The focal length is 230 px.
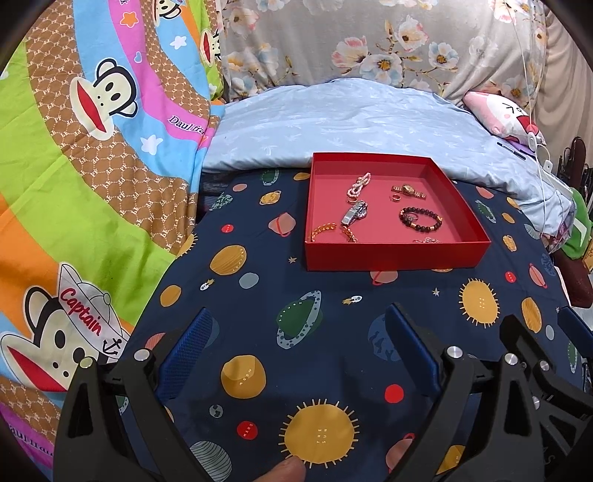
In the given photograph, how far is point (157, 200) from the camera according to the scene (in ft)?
1.22

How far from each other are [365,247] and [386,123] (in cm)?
52.3

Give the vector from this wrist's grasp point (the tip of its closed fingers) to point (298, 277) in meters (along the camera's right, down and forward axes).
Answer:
(0.002, 0.009, 0.138)

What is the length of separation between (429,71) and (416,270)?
1.13 metres

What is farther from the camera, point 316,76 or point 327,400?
point 316,76

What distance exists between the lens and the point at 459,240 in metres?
0.28

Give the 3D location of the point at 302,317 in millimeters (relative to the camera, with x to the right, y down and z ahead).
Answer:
(6, 81, 231)

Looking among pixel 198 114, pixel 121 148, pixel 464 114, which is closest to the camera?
pixel 121 148

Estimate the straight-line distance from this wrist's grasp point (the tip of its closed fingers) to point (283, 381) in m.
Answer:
0.11

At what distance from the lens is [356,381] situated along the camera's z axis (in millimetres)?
178

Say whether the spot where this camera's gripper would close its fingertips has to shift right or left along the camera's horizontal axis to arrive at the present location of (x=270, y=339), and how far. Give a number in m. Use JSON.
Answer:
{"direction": "left", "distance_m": 0.026}

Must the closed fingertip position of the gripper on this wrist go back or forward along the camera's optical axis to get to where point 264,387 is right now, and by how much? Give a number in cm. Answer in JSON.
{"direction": "forward", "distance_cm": 5.0}

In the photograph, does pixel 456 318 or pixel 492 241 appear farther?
pixel 492 241

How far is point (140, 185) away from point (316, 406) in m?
0.45

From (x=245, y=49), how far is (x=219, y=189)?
0.85 meters

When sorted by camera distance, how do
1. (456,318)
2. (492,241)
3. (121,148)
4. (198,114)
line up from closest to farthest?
(456,318) → (492,241) → (121,148) → (198,114)

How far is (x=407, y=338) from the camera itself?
83mm

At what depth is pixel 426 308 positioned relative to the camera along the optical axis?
21.9 centimetres

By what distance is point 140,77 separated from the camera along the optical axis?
1.226ft

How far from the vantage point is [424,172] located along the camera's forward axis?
1.303 feet

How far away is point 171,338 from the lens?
0.08 metres

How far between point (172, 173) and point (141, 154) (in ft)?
0.31

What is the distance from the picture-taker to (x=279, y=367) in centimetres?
19.5

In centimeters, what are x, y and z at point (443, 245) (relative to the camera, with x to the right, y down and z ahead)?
(16.7, 0.5, 22.1)

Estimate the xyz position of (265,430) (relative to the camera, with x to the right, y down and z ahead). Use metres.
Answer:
(-0.028, 0.169, 0.150)

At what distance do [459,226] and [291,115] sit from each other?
0.58 m

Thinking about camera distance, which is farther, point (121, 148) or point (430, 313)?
point (121, 148)
